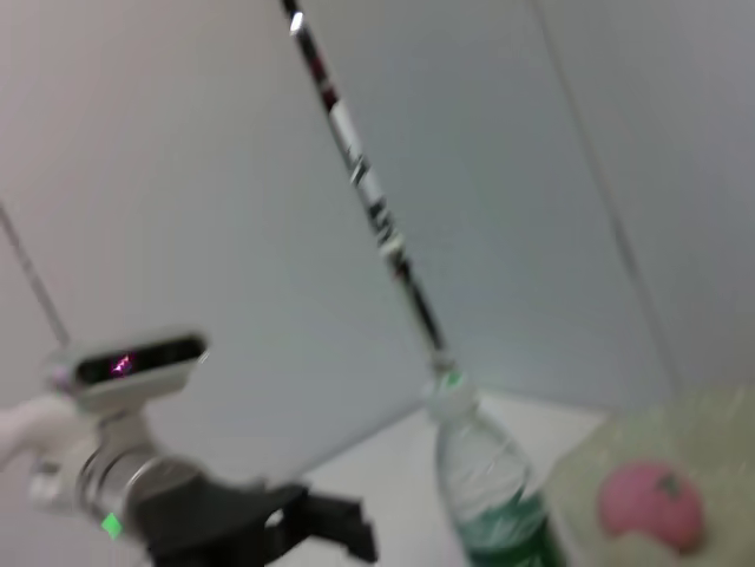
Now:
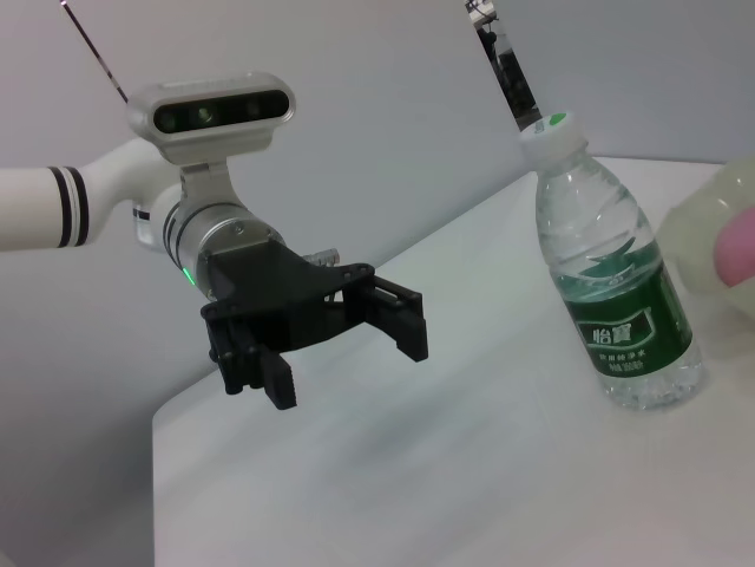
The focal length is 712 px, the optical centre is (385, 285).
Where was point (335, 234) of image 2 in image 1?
[242, 455]
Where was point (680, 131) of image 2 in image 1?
[565, 379]
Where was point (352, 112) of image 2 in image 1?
[270, 337]
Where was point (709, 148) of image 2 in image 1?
[591, 396]
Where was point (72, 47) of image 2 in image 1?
[3, 263]
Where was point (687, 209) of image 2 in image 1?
[571, 458]
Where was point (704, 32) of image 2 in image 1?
[581, 299]
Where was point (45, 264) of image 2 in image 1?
out of view
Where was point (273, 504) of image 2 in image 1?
out of view
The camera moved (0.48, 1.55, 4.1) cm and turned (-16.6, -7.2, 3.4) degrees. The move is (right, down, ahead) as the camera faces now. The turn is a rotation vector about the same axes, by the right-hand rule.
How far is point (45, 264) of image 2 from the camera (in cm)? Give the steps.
Match in image 1: out of view, so can't triangulate
Estimated depth ≈ 77.4 cm
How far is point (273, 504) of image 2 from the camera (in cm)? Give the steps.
Match in image 1: out of view, so can't triangulate
Estimated depth ≈ 54.2 cm
